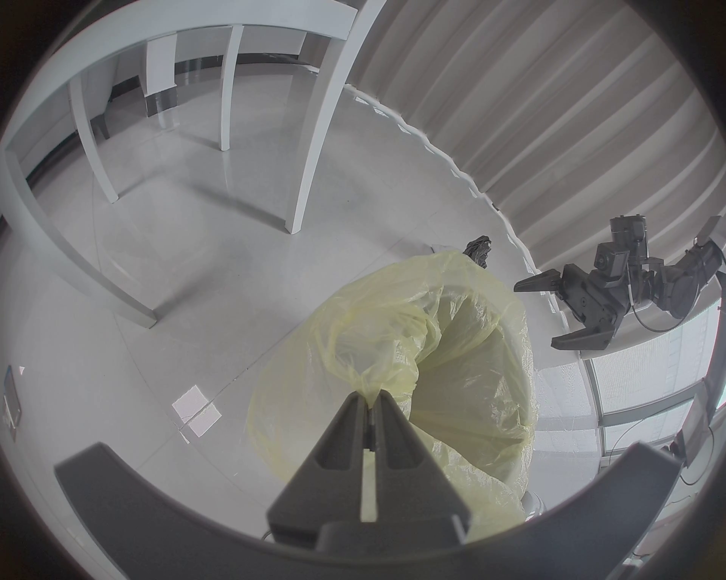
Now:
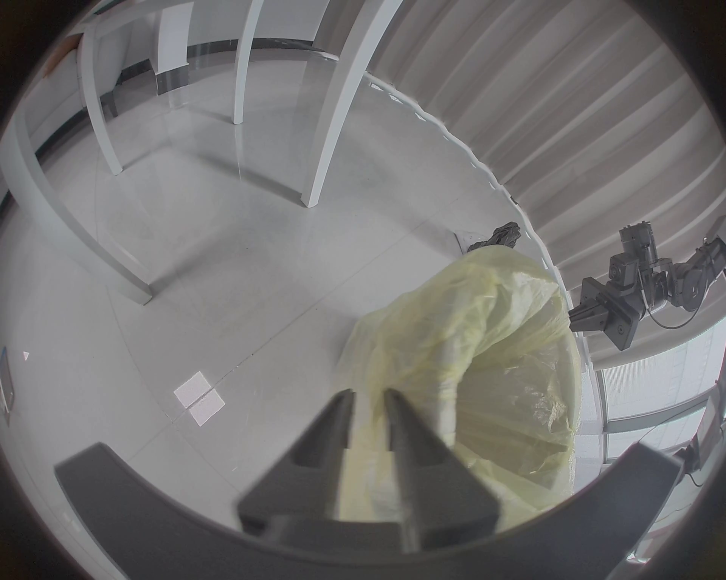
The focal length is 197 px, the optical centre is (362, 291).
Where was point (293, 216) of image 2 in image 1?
[279, 242]
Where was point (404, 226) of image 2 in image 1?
[381, 245]
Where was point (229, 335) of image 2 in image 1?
[227, 353]
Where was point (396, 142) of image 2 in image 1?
[376, 159]
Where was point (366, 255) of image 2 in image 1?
[345, 275]
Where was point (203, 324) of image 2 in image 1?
[204, 344]
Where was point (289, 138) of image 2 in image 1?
[274, 164]
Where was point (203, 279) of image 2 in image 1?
[202, 305]
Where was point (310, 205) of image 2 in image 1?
[294, 232]
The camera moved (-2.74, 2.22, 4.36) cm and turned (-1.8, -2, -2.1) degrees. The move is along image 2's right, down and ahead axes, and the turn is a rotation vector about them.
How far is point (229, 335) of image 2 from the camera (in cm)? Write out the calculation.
Match in image 1: (227, 353)
Lens distortion: too large to triangulate
Estimated depth: about 24.3 cm
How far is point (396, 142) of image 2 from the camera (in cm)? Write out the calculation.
Match in image 1: (376, 159)
Lens distortion: too large to triangulate
Estimated depth: about 61.6 cm
